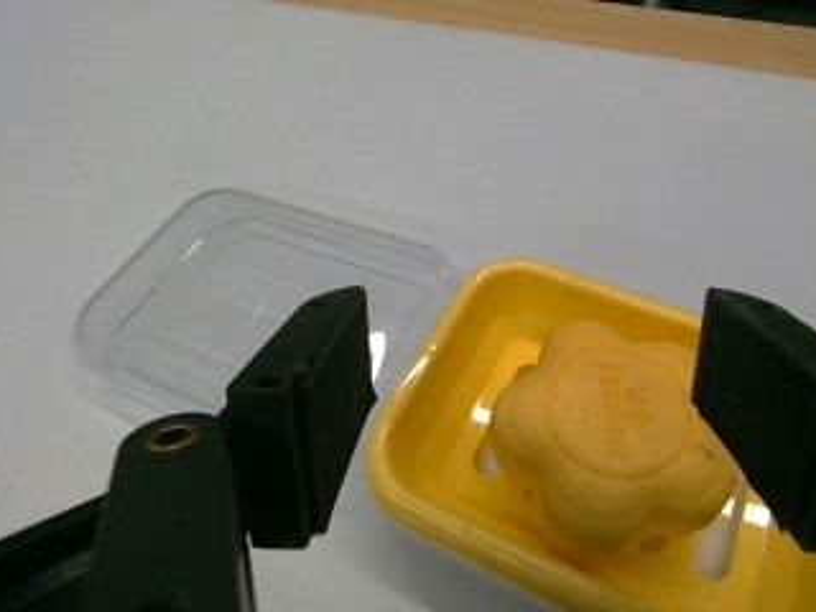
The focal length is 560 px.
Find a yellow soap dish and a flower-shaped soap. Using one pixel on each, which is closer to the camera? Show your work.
Yellow soap dish: pixel (457, 317), depth ~ 17.6 cm
Flower-shaped soap: pixel (610, 447), depth ~ 13.7 cm
Compare the depths: 13.7 < 17.6
Answer: flower-shaped soap
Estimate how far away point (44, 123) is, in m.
0.314
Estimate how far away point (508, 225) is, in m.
0.246
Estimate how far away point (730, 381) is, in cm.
9.0
